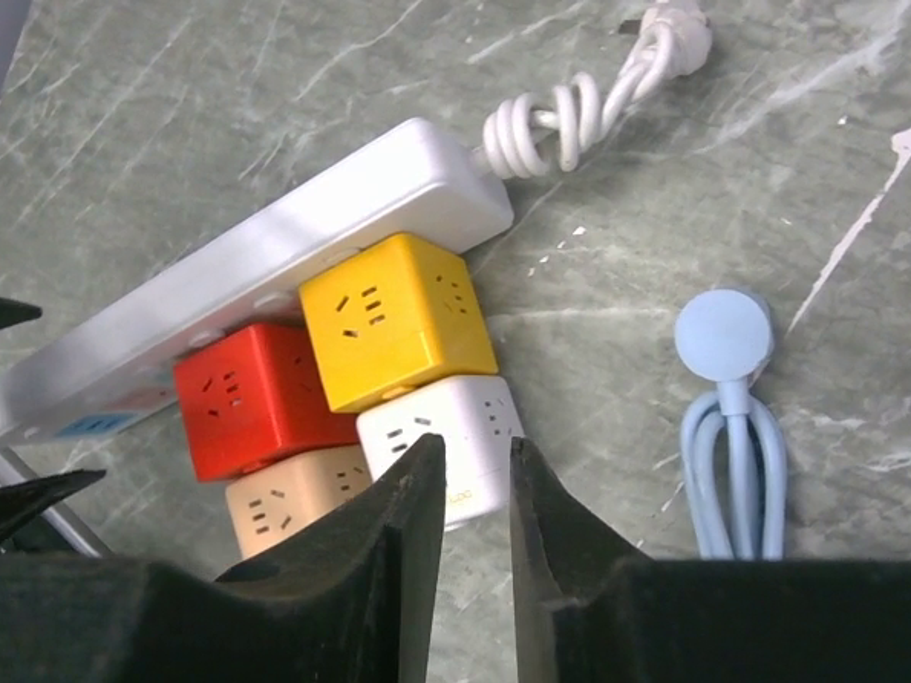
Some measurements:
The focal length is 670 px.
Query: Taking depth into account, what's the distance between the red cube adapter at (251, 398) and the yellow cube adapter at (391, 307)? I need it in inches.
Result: about 3.2 inches
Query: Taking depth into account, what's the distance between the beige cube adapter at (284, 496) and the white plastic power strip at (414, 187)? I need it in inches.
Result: about 6.0 inches
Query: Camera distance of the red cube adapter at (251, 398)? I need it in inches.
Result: about 11.8 inches
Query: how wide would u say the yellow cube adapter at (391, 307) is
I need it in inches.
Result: about 3.0 inches
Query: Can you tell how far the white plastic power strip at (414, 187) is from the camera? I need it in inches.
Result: about 9.8 inches
